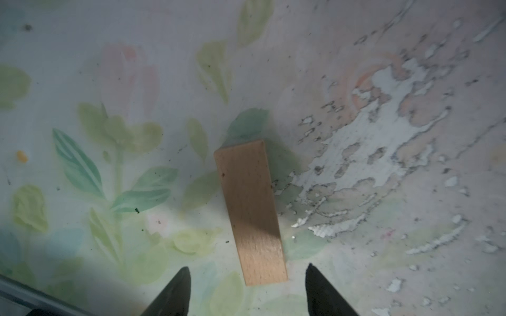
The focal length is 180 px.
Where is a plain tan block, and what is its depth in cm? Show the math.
Pixel: (250, 213)
Edge pixels: (229, 218), (275, 209)
Span in the image = sqrt((275 - 229)^2 + (218 - 209)^2) = 47 px
Physical span ≈ 2.8 cm
Distance from the camera = focal length * physical span / span in the image = 180 * 2.8 / 47 = 10.7 cm
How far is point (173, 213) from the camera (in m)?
0.124
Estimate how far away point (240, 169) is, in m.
0.101
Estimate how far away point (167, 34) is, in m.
0.098
